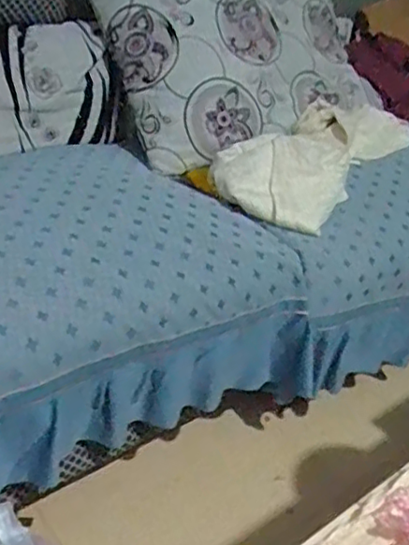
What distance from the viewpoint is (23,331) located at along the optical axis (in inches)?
35.45

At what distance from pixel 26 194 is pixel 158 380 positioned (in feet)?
1.330

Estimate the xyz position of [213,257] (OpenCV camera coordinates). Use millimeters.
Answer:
(17, -27, 1119)

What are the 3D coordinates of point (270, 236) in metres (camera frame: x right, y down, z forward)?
(0.129, -0.072, 1.237)

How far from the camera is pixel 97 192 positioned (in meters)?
1.146

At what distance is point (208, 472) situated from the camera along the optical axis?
1.248m

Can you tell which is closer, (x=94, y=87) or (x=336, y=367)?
(x=336, y=367)

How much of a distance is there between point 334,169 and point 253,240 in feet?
1.019

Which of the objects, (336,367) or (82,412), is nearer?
(82,412)

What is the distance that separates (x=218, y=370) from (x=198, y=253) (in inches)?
8.49

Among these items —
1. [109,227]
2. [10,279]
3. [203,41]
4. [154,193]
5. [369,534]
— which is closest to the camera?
[369,534]

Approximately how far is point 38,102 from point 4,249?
1.659ft

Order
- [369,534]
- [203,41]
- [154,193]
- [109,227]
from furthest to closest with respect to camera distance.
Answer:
[203,41] → [154,193] → [109,227] → [369,534]

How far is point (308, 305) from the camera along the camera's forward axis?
1.185m

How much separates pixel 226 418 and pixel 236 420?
2.3 centimetres

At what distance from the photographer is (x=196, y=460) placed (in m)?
1.266

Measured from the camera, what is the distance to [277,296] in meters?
1.160

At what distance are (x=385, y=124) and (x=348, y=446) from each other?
2.564ft

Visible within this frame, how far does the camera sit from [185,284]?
3.438 feet

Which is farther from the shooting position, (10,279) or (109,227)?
(109,227)

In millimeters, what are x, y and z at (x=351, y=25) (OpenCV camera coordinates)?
(482, -810, 2037)

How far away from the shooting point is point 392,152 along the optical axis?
1.504 meters

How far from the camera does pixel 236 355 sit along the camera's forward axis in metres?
1.152
